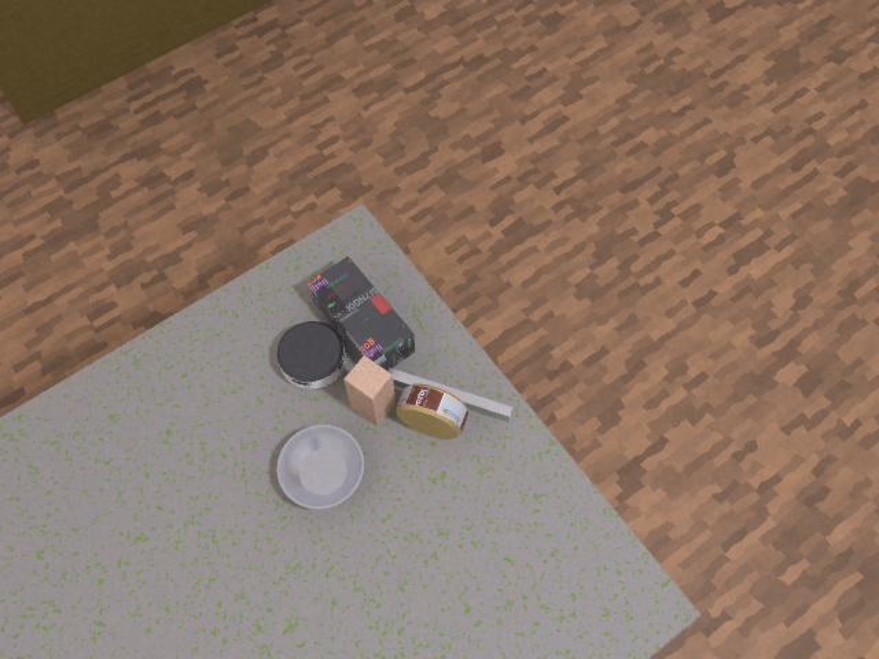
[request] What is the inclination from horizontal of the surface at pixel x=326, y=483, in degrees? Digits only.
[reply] 0
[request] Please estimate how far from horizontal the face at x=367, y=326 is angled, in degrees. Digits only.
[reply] 0
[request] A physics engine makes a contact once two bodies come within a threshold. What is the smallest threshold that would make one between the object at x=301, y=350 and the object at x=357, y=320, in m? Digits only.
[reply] 0.006
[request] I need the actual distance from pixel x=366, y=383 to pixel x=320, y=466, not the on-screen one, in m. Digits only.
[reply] 0.131
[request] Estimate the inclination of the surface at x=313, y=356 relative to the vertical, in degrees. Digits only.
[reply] 90
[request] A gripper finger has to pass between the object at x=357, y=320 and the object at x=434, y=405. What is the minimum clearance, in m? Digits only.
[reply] 0.049
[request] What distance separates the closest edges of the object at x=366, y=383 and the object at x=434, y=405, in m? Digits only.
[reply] 0.010
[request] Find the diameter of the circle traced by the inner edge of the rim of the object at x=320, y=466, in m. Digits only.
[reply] 0.099
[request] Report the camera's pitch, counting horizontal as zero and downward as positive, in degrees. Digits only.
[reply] 64
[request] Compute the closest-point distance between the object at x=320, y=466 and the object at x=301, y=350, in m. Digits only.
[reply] 0.058
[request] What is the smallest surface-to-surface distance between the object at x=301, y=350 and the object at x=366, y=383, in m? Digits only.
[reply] 0.039
